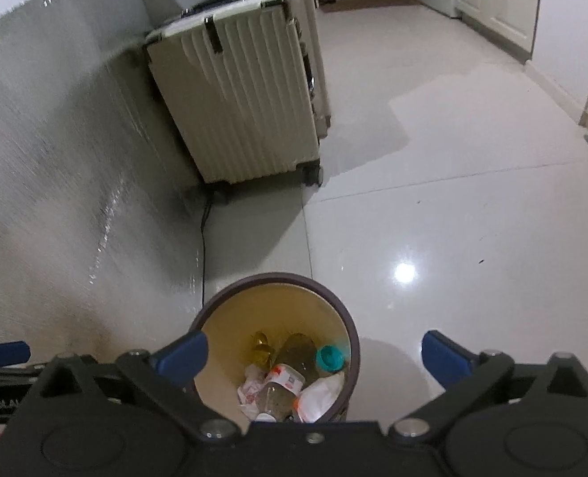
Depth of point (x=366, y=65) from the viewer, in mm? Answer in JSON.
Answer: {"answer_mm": 1403}
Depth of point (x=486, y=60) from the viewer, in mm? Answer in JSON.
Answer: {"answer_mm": 1297}
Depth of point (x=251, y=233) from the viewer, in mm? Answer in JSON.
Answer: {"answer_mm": 897}
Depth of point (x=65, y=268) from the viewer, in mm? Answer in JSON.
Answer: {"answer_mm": 360}
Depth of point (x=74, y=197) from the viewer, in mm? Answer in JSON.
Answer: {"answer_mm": 402}
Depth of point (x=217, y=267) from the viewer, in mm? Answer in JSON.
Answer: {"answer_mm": 854}
